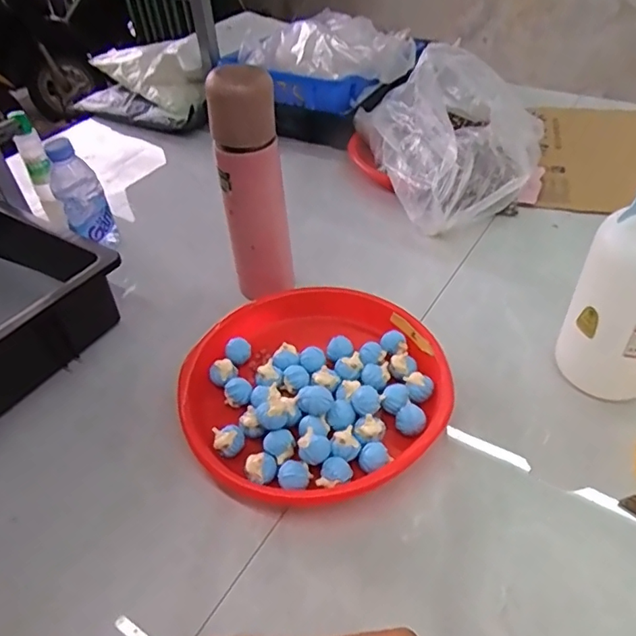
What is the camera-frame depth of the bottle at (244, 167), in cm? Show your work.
Opposite edges: (235, 64), (260, 297)
True size parallel to the image plane ≈ 24.9 cm
Size in pixels = √((260 - 235)² + (297 - 64)²) = 234 px
Focal length ≈ 540 px
Depth = focal length × true size / size in pixels = 540 × 24.9 / 234 = 57.5 cm
